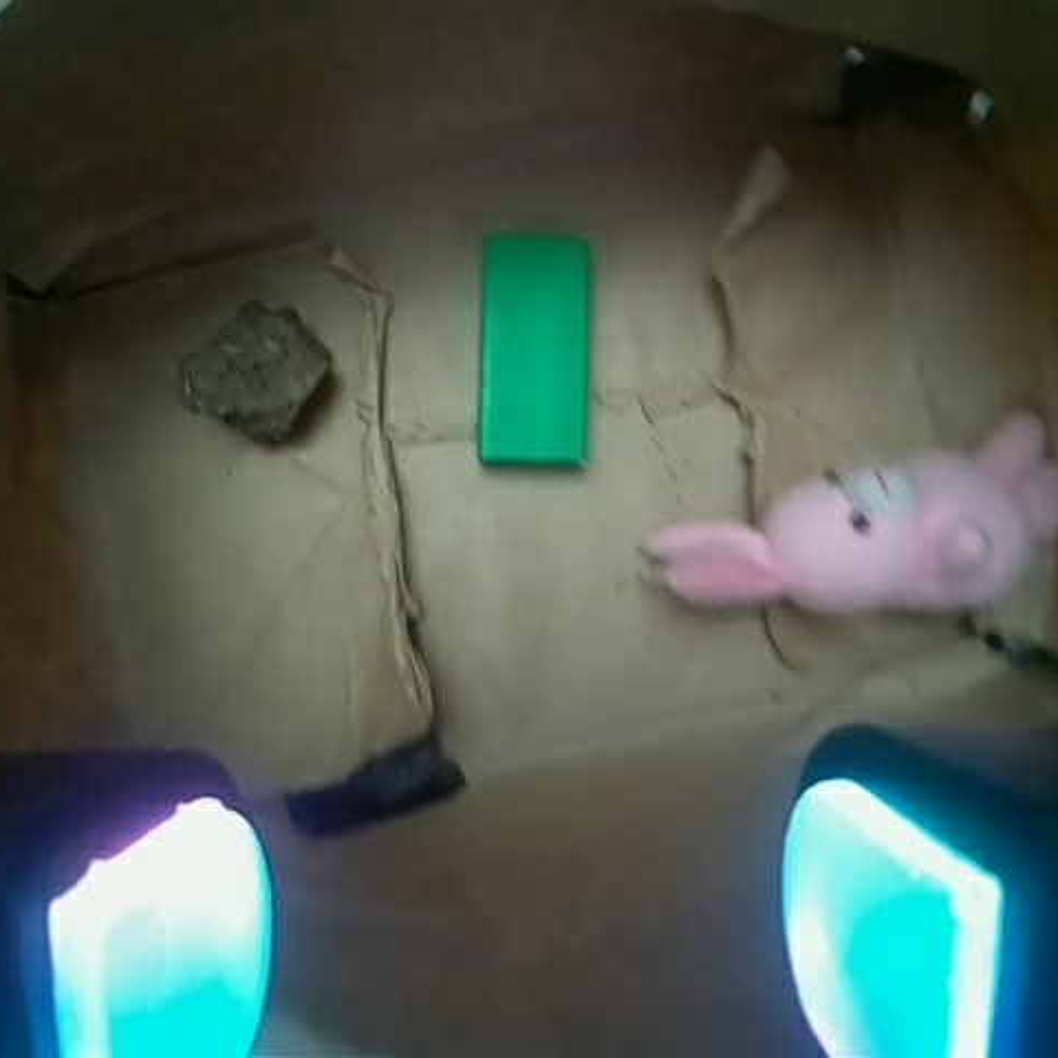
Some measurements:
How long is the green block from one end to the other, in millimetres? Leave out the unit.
65
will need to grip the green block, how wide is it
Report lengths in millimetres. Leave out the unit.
30
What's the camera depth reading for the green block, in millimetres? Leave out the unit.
199
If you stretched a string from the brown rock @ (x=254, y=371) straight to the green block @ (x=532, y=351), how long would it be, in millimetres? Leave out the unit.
75
